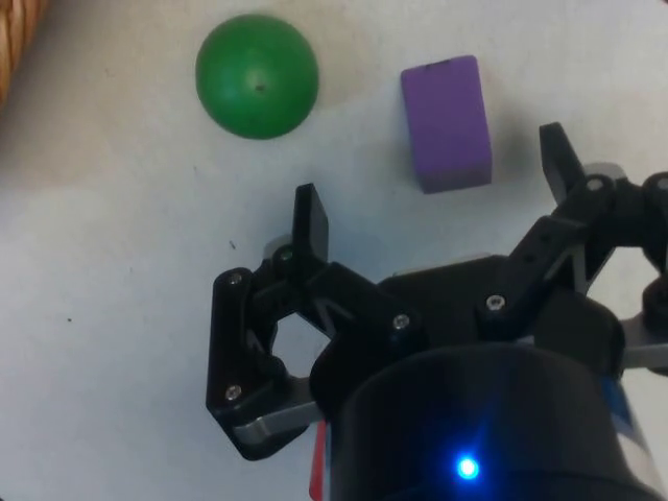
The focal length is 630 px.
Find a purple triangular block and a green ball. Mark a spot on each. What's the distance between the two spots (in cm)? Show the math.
Purple triangular block: pixel (448, 124), depth ~ 23.7 cm
Green ball: pixel (258, 76), depth ~ 21.5 cm
Gap across the image ~ 6.9 cm
Depth gap = 23.7 - 21.5 = 2.2 cm
Total distance = sqrt(gap across the image**2 + depth gap**2) = sqrt(6.9**2 + 2.2**2) = 7.2 cm
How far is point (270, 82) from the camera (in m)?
0.217
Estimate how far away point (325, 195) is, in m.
0.287
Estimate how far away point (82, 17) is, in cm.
24.4
